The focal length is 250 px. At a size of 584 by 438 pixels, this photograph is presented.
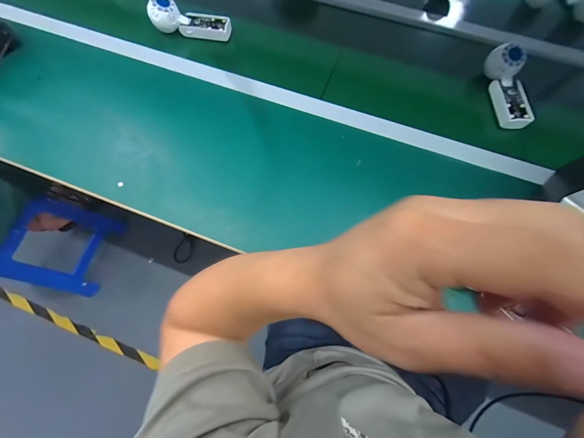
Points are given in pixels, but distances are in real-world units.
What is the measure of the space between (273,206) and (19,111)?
57.5 centimetres

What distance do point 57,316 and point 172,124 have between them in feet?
3.438

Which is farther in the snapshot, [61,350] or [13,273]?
[61,350]

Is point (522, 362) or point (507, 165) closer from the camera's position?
point (522, 362)

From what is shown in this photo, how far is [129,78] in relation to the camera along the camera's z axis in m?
0.578

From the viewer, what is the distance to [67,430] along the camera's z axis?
122.3cm

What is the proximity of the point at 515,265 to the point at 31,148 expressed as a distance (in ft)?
2.642

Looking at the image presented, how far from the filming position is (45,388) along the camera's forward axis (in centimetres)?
125.0

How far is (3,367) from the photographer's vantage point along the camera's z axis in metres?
1.224

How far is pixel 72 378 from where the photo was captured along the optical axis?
52.31 inches

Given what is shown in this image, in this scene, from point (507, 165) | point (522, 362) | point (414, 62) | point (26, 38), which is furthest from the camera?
point (414, 62)

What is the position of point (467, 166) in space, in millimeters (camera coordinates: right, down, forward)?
(325, -96, 461)

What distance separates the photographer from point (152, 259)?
114.4 centimetres

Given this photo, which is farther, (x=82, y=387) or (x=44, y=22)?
(x=82, y=387)

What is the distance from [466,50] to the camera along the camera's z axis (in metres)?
0.547

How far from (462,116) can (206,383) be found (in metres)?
0.769

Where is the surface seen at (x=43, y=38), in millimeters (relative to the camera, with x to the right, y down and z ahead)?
(-522, -380, 522)

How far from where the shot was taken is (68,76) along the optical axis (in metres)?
0.541

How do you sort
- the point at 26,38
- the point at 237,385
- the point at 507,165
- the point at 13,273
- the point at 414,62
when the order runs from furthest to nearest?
1. the point at 13,273
2. the point at 414,62
3. the point at 26,38
4. the point at 507,165
5. the point at 237,385

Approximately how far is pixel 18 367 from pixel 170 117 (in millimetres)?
1587

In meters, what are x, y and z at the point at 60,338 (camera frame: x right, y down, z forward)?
(-1.295, 0.667, 1.389)

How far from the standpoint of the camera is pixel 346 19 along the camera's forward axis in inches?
34.60
